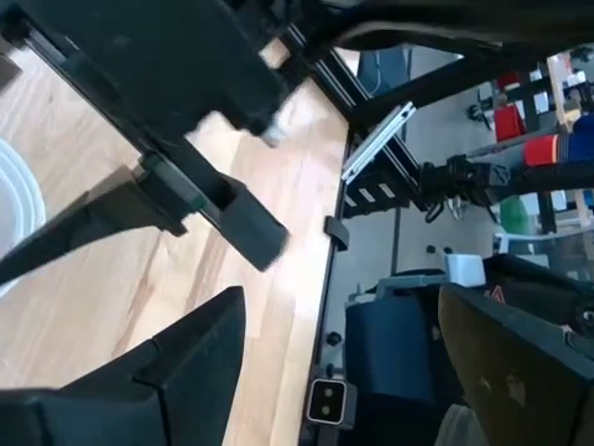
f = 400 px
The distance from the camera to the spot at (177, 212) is fifteen centimetres.
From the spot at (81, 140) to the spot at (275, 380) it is twenty-eight centimetres.
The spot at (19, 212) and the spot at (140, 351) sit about twenty-five centimetres from each other.
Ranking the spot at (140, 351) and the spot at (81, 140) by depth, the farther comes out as the spot at (81, 140).
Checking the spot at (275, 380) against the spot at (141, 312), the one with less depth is the spot at (141, 312).
